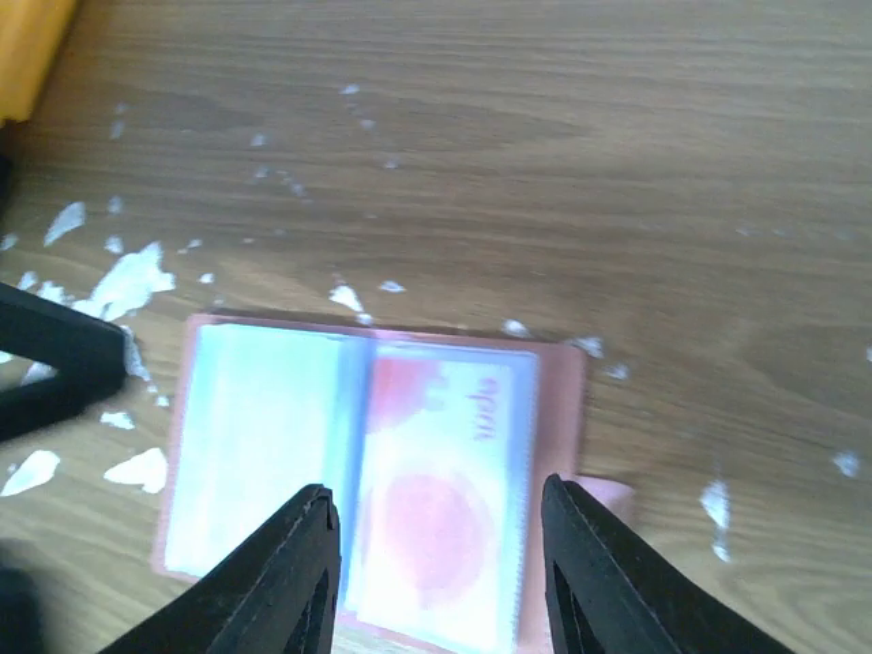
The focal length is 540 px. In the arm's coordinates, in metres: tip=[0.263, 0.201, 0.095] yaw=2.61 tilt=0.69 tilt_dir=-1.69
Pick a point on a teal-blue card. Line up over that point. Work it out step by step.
Teal-blue card: pixel (259, 436)
Spot straight below the gripper: (515, 472)
Offset right in the picture ~ -0.094 m
Offset up in the picture ~ 0.011 m
Picture right, in the arm's axes = (cos(yaw), sin(yaw)) = (cos(2.61), sin(2.61)) = (-0.862, 0.507)
Picture up, in the arm's axes = (-sin(yaw), cos(yaw)) = (-0.507, -0.862)
Move = offset right * picture right + offset up * picture up = -0.094 * (-0.862, 0.507) + 0.011 * (-0.507, -0.862) = (0.075, -0.057) m
Target = tip + move = (0.263, 0.201) + (0.075, -0.057) = (0.338, 0.144) m
Length of the move = sqrt(0.075**2 + (-0.057)**2) = 0.094 m
Lined up to begin with (within 0.02 m)? 0.094 >= 0.02, so no
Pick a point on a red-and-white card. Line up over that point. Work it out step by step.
Red-and-white card: pixel (436, 504)
Spot straight below the gripper: (515, 472)
Offset right in the picture ~ -0.026 m
Offset up in the picture ~ -0.011 m
Picture right, in the arm's axes = (cos(yaw), sin(yaw)) = (cos(2.61), sin(2.61)) = (-0.862, 0.507)
Picture up, in the arm's axes = (-sin(yaw), cos(yaw)) = (-0.507, -0.862)
Move = offset right * picture right + offset up * picture up = -0.026 * (-0.862, 0.507) + (-0.011) * (-0.507, -0.862) = (0.028, -0.004) m
Target = tip + move = (0.263, 0.201) + (0.028, -0.004) = (0.291, 0.197) m
Length of the move = sqrt(0.028**2 + (-0.004)**2) = 0.028 m
Lined up to begin with (within 0.02 m)? 0.028 >= 0.02, so no
